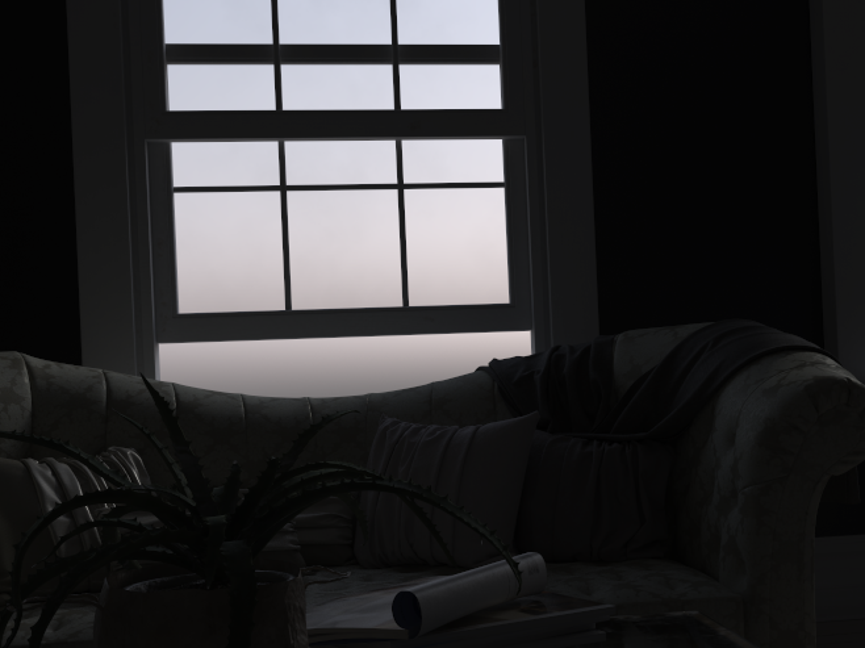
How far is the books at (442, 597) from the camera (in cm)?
150.6
